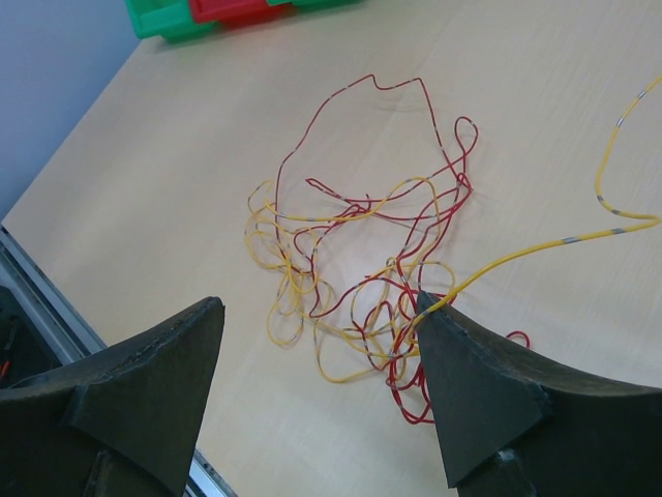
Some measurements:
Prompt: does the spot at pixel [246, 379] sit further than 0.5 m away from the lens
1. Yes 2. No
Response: 2. No

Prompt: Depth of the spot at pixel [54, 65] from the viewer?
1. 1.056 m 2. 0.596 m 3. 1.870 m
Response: 2. 0.596 m

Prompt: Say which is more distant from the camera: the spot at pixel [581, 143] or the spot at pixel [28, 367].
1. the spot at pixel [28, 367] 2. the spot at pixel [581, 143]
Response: 1. the spot at pixel [28, 367]

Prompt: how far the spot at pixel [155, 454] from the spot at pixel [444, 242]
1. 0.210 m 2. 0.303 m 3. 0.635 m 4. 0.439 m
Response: 1. 0.210 m

